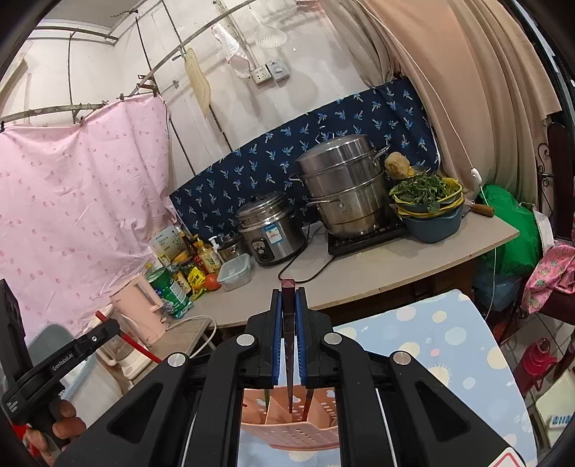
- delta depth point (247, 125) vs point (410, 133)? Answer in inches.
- Approx. 11.4 inches
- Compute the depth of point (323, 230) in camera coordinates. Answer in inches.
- Approx. 41.7 inches
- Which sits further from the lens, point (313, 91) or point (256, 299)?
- Point (313, 91)
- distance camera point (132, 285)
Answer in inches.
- Approx. 25.6 inches
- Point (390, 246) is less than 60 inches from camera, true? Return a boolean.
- True
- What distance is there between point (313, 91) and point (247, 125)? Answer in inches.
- Approx. 15.4 inches
